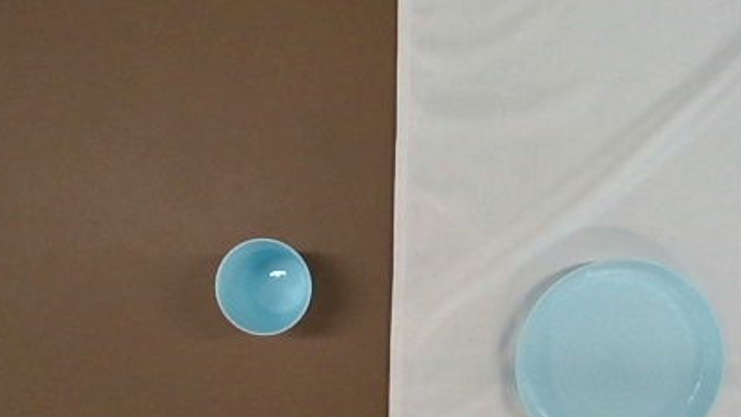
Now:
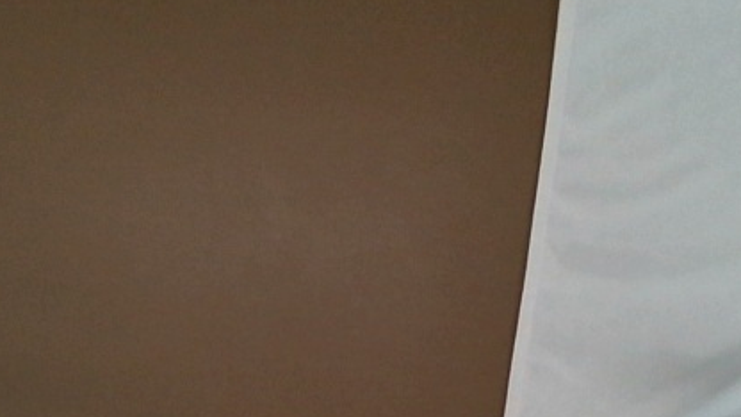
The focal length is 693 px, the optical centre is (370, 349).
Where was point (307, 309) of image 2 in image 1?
[202, 178]
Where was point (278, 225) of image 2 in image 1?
[165, 102]
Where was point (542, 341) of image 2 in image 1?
[418, 182]
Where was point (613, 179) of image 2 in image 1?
[462, 30]
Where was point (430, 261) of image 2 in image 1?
[310, 120]
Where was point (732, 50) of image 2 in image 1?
out of view
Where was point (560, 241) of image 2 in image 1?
[423, 90]
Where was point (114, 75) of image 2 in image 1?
out of view
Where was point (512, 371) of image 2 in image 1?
[395, 212]
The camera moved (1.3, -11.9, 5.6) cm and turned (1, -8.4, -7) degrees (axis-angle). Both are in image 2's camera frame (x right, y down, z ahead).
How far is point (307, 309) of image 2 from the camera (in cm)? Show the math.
Match in image 1: (202, 178)
Lens distortion: small
With the camera's turn undone = (202, 178) rotated by (-1, 8.4, 7) degrees = (327, 182)
Shift in y = 182 − 309 = -127 px
Pixels from centre = 182 − 349 = -167 px
Depth = (focal length × move down − pixels from centre × move ahead) ÷ shift = (693 × (-11.9) − (-167) × 5.6) ÷ (-127) = (-8246.7 − (-935.2)) ÷ (-127) = -7311.5 ÷ (-127) = 57.6 cm
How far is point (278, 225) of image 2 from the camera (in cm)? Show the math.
Match in image 1: (165, 102)
Lens distortion: small
With the camera's turn undone = (165, 102) rotated by (-1, 8.4, 7) degrees = (302, 106)
Shift in y = 106 − 225 = -119 px
Pixels from centre = 106 − 349 = -243 px
Depth = (focal length × move down − pixels from centre × move ahead) ÷ shift = (693 × (-11.9) − (-243) × 5.6) ÷ (-119) = (-8246.7 − (-1360.8)) ÷ (-119) = -6885.9 ÷ (-119) = 57.9 cm
